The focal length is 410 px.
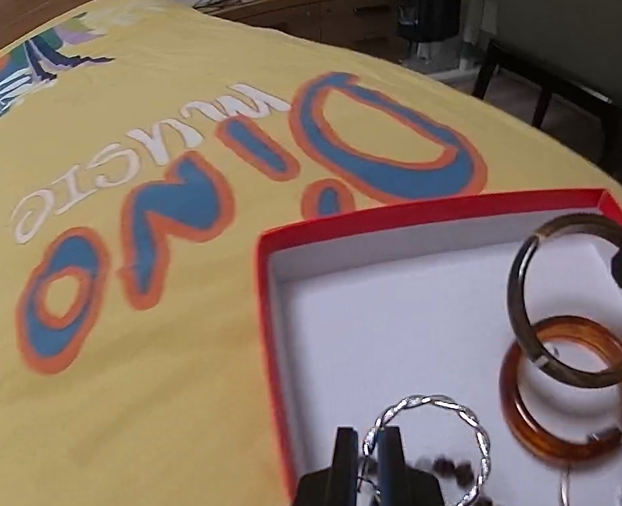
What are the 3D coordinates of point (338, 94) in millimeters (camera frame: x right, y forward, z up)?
(22, 377, 156)

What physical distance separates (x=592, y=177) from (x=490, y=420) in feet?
0.860

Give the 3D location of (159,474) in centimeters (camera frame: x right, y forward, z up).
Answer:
(-7.4, 15.8, -9.7)

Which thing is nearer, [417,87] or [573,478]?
[573,478]

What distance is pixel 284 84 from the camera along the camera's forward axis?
41.1cm

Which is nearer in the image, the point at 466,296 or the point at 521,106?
the point at 466,296

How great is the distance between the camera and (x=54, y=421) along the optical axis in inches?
7.03

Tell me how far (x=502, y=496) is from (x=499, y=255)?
0.134 m

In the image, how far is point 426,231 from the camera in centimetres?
20.6

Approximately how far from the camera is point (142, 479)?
0.514ft

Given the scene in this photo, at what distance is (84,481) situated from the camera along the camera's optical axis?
0.156 meters

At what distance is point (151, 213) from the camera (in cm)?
27.4

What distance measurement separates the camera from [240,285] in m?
0.223

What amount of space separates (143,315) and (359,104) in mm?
260

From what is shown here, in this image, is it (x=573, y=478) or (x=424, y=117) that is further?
(x=424, y=117)

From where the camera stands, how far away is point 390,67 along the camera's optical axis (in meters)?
0.463

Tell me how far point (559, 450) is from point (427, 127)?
273 mm

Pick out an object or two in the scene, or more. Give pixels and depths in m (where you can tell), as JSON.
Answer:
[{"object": "yellow bedspread", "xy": [109, 450], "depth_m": 0.167}, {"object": "amber bangle", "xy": [569, 393]}, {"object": "twisted silver bangle", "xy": [443, 450]}, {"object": "box", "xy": [268, 310], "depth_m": 0.178}, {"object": "brown bangle", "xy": [585, 299]}]
